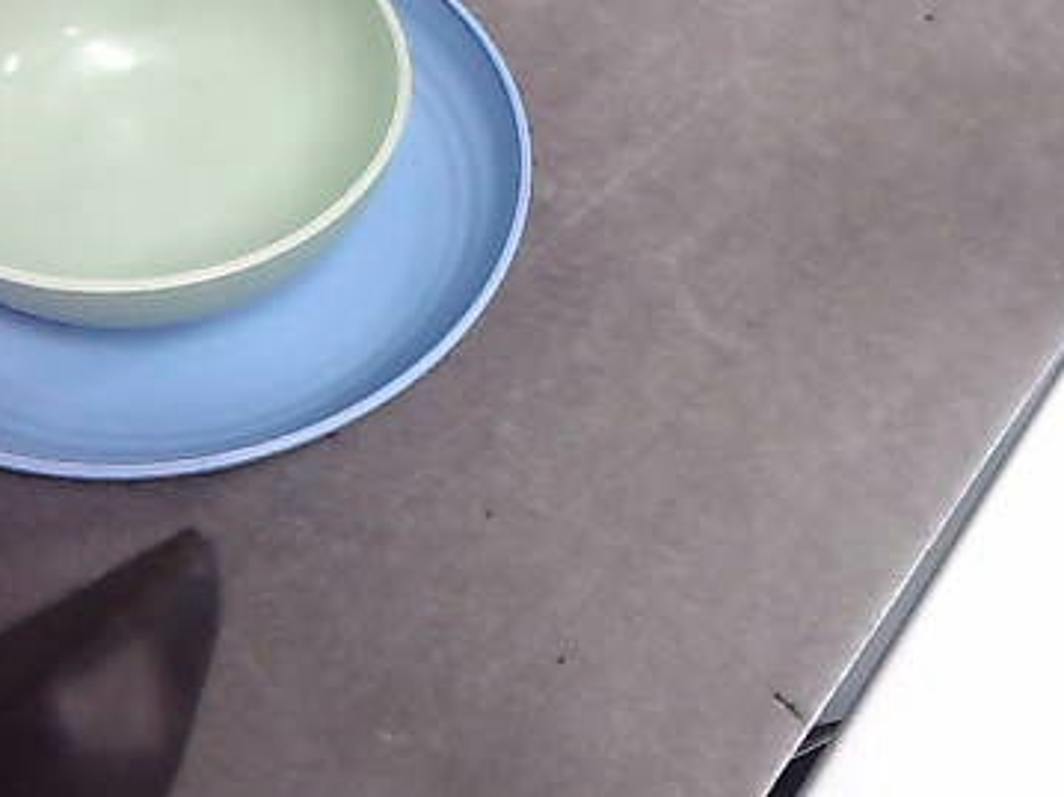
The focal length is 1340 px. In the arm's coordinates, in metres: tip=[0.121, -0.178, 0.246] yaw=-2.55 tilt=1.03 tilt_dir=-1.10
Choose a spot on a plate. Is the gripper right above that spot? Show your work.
Plate: at (134, 386)
Where the gripper would land: below the picture
Error right in the picture ≈ -0.119 m
Error up in the picture ≈ 0.139 m
Picture right, in the arm's axes = (cos(yaw), sin(yaw)) = (cos(-2.55), sin(-2.55)) = (-0.830, -0.558)
Picture up, in the arm's axes = (-sin(yaw), cos(yaw)) = (0.558, -0.830)
Move = error right × picture right + error up × picture up = -0.119 × (-0.830, -0.558) + 0.139 × (0.558, -0.830) = (0.176, -0.049) m
Target = tip + move = (0.121, -0.178) + (0.176, -0.049) = (0.297, -0.227) m
Length of the move = √(0.176² + (-0.049)²) = 0.183 m
Lined up (within 0.02 m)? 0.183 ≥ 0.02, so no
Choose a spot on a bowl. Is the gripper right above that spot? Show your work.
Bowl: at (117, 87)
Where the gripper would land: below the picture
Error right in the picture ≈ -0.148 m
Error up in the picture ≈ 0.239 m
Picture right, in the arm's axes = (cos(yaw), sin(yaw)) = (cos(-2.55), sin(-2.55)) = (-0.830, -0.558)
Picture up, in the arm's axes = (-sin(yaw), cos(yaw)) = (0.558, -0.830)
Move = error right × picture right + error up × picture up = -0.148 × (-0.830, -0.558) + 0.239 × (0.558, -0.830) = (0.256, -0.116) m
Target = tip + move = (0.121, -0.178) + (0.256, -0.116) = (0.377, -0.294) m
Length of the move = √(0.256² + (-0.116)²) = 0.281 m
Lined up (within 0.02 m)? 0.281 ≥ 0.02, so no
